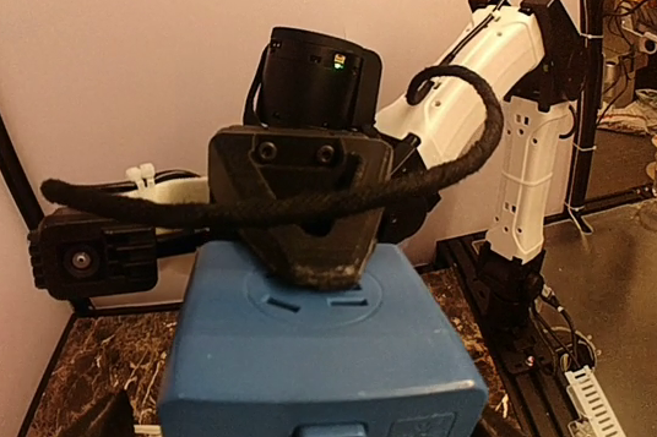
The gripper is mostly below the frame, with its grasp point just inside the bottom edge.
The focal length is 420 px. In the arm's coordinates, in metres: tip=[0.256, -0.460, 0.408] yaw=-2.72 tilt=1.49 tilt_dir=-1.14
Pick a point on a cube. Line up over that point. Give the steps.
Cube: pixel (318, 353)
Going straight down, the gripper lands at: (292, 418)
Error right in the image: about 0.011 m
Error up in the image: about -0.005 m (measured parallel to the ground, though from here the point appears above the landing spot)
Image right, in the arm's axes = (cos(yaw), sin(yaw)) = (cos(-2.72), sin(-2.72)) = (-0.912, -0.409)
Image up, in the arm's axes = (-sin(yaw), cos(yaw)) = (0.409, -0.912)
Move = error right * image right + error up * image up = 0.011 * (-0.912, -0.409) + (-0.005) * (0.409, -0.912) = (-0.012, 0.000) m
New position = tip + move = (0.256, -0.460) + (-0.012, 0.000) = (0.244, -0.460) m
Distance to move = sqrt((-0.012)^2 + 0.000^2) = 0.012 m
Already lined up (within 0.02 m)? 0.012 < 0.02, so yes
